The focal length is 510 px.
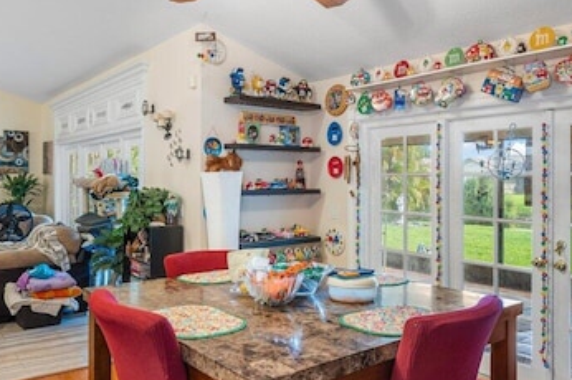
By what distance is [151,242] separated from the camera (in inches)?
158

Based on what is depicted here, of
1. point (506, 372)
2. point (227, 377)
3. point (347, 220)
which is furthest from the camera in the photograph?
point (347, 220)

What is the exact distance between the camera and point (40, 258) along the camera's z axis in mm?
4721

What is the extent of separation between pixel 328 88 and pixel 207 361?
3333mm

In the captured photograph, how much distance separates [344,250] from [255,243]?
77 centimetres

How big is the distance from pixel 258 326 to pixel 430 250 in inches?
92.6

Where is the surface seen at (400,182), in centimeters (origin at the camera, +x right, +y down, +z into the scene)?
(89, -6, 392)

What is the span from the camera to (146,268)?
408 cm

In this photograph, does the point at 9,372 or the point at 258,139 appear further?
the point at 258,139

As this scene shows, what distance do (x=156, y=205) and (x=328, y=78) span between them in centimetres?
179

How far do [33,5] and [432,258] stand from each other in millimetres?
3742

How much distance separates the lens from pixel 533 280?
10.4 ft

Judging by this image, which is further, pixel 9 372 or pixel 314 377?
pixel 9 372

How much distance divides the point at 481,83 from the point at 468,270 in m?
1.27

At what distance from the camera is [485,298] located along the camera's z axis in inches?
65.7

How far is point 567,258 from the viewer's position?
3034 mm

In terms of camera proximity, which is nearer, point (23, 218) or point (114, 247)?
point (114, 247)

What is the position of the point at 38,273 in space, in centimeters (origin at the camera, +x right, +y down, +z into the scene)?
(-216, 73, 448)

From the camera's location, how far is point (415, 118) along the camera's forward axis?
3.74m

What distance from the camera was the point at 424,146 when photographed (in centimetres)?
375

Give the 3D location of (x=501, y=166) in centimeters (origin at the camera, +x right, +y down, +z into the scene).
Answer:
(140, -16, 329)

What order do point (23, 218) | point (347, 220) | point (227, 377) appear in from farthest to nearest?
1. point (23, 218)
2. point (347, 220)
3. point (227, 377)

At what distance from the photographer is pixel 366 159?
4145 millimetres
